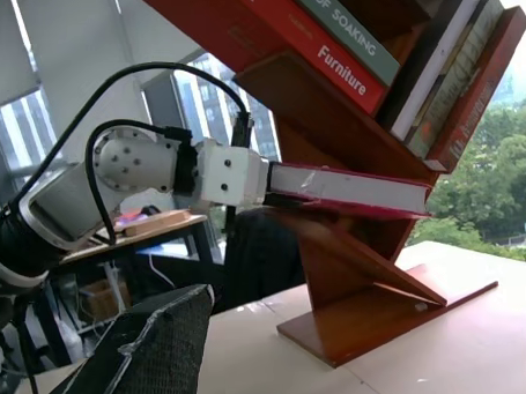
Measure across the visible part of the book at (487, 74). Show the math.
Physical span ≈ 19.2 cm
Edges: (436, 170), (522, 10)
Span in the image = √((522 − 436)² + (170 − 10)²) = 182 px
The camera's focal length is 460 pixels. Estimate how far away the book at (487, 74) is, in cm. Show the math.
Depth = focal length × physical span / span in the image = 460 × 19.2 / 182 = 48.5 cm
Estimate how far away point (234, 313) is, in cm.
71.2
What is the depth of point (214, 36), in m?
0.450
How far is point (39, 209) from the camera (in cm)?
37.1
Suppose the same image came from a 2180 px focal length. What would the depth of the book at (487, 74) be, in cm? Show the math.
Depth = focal length × physical span / span in the image = 2180 × 19.2 / 182 = 230.0 cm
